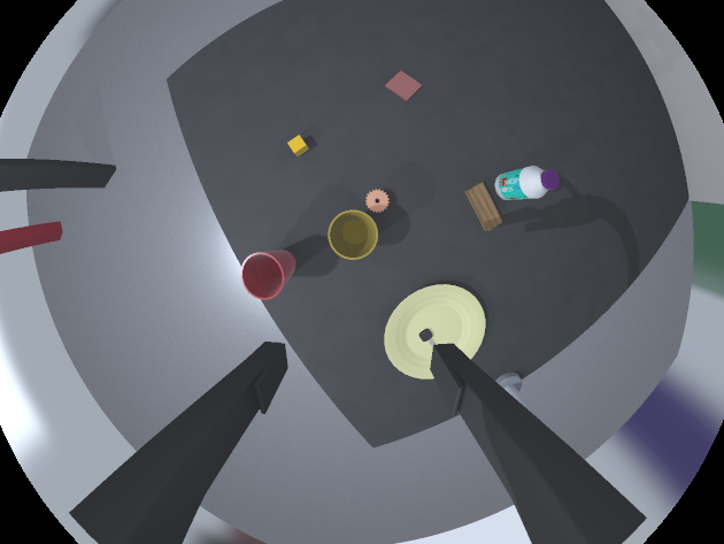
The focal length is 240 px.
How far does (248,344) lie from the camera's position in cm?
128.4

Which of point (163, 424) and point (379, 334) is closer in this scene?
point (379, 334)

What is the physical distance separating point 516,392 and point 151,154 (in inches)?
82.53

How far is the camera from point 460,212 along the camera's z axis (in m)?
0.41

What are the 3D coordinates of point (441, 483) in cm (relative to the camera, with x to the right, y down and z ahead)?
(76.8, 202.6, 162.9)

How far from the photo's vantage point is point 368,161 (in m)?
0.40

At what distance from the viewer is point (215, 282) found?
120.4 centimetres

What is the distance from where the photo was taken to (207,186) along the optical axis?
40.2cm

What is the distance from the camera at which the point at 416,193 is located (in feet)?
1.33

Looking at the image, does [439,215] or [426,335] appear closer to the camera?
[439,215]

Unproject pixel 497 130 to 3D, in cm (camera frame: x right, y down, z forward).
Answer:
(26.7, -27.8, 37.4)

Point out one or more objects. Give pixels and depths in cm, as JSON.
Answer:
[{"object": "plate", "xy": [438, 316], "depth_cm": 45.2}, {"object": "bottle", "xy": [525, 183], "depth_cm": 30.4}, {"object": "key", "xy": [426, 336], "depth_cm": 45.7}, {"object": "block", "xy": [298, 145], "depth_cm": 36.6}, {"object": "cup", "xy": [353, 235], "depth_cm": 41.9}, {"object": "gear", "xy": [382, 200], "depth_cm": 38.8}]

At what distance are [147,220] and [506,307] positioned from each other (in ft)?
6.11

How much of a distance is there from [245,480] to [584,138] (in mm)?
3330

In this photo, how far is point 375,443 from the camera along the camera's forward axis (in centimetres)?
53.9

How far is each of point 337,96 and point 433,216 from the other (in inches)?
11.33

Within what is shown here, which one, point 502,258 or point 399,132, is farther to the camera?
point 502,258

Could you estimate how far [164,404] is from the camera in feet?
4.81
